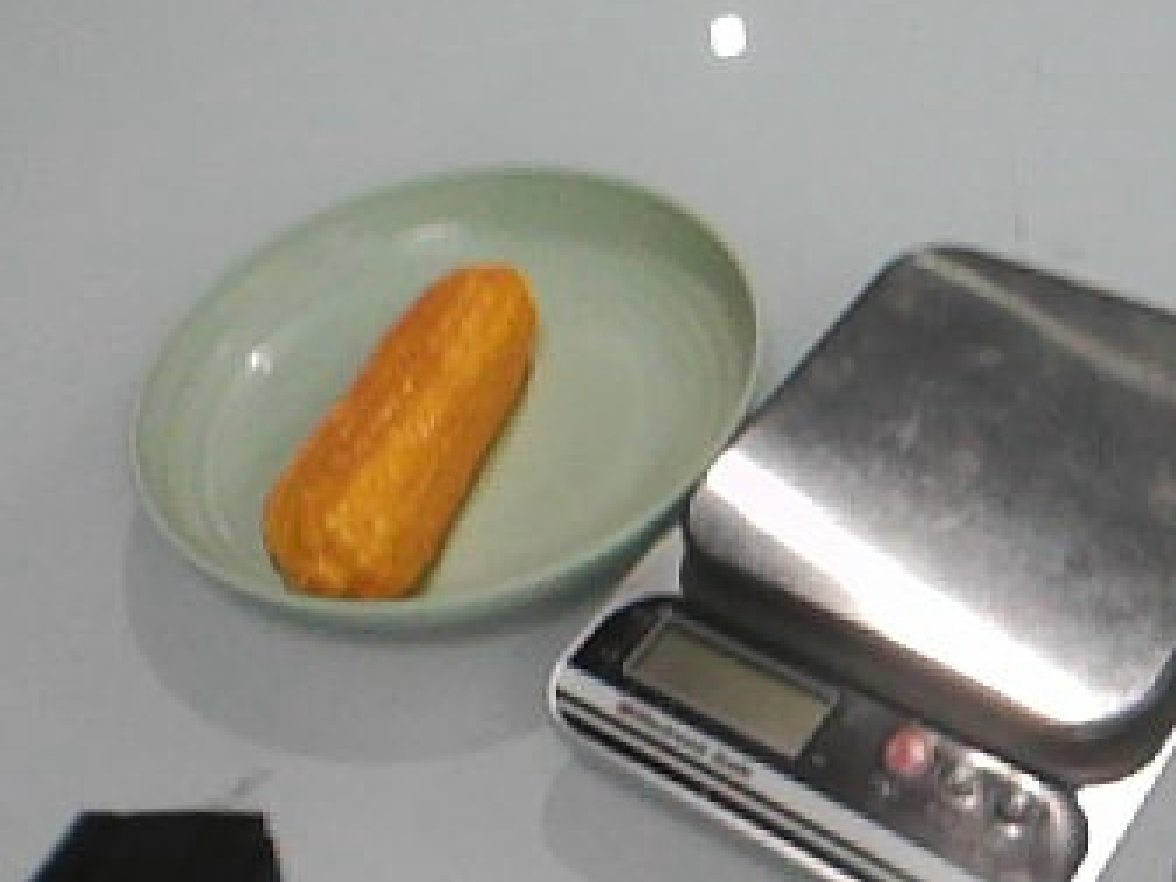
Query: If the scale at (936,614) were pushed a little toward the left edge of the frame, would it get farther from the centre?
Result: no
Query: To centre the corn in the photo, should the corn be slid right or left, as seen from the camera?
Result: right
